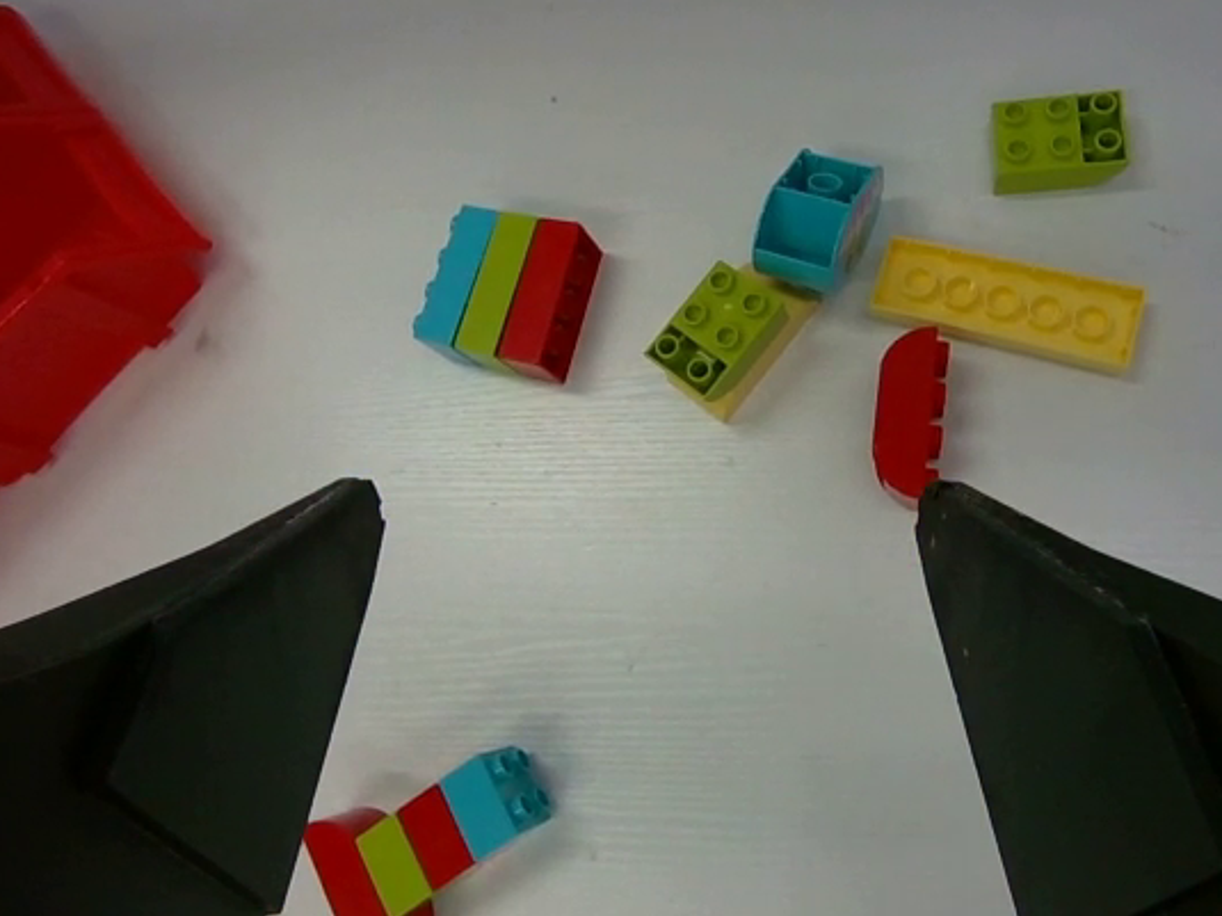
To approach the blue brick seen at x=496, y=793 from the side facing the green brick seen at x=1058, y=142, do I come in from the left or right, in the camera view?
right
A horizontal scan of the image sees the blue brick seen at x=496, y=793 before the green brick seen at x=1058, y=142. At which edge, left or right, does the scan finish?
right
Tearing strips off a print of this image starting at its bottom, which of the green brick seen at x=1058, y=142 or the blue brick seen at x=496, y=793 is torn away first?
the blue brick
